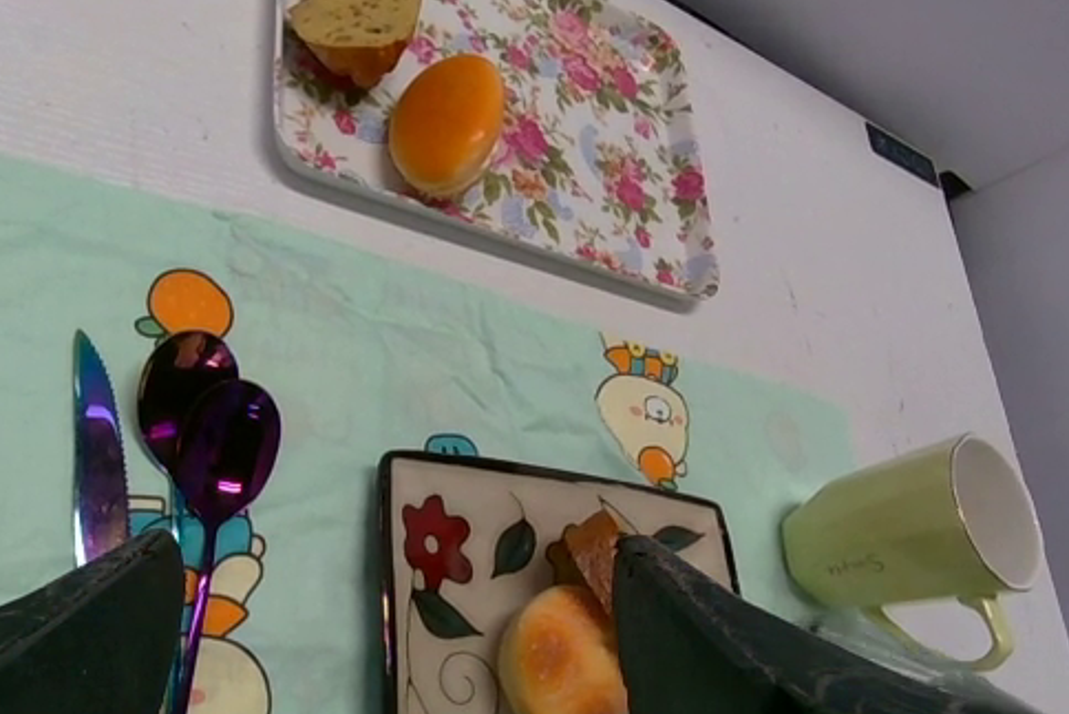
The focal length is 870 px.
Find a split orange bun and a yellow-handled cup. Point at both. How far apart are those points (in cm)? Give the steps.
Split orange bun: at (445, 131), depth ≈ 40.9 cm
Yellow-handled cup: at (930, 525), depth ≈ 42.7 cm
Offset in the image plane ≈ 30.6 cm
Depth offset = 42.7 − 40.9 = 1.8 cm
Total distance = √(offset in the image plane² + depth offset²) = √(30.6² + 1.8²) = 30.7 cm
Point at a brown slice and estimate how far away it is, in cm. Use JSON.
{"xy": [356, 16], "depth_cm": 41.2}
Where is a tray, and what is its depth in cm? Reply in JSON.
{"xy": [597, 182], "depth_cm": 52.4}
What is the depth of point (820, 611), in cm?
51.4
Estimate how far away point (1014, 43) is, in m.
0.690
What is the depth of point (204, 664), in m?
0.316
